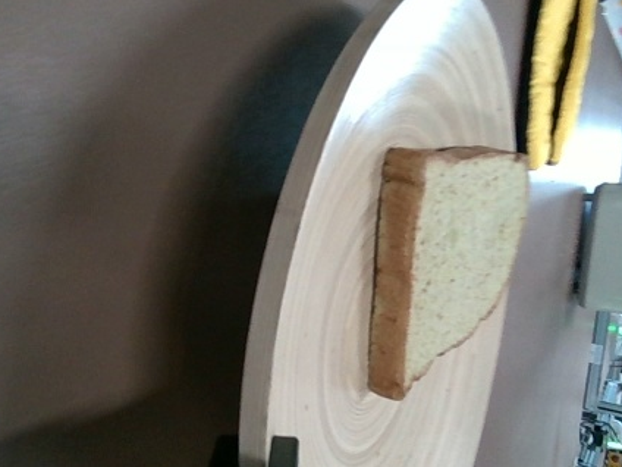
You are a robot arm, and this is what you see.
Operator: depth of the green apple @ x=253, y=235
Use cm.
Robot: Not in this picture
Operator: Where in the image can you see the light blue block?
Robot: Can't see any light blue block
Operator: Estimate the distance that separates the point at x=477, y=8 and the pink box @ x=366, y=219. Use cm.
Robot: No pink box in this image
Operator: Measure the straight-line distance from the point at x=99, y=13 to the point at x=439, y=244. Use cm.
Robot: 17.1 centimetres
Operator: Find the bread and give the pixel.
Robot: x=448, y=263
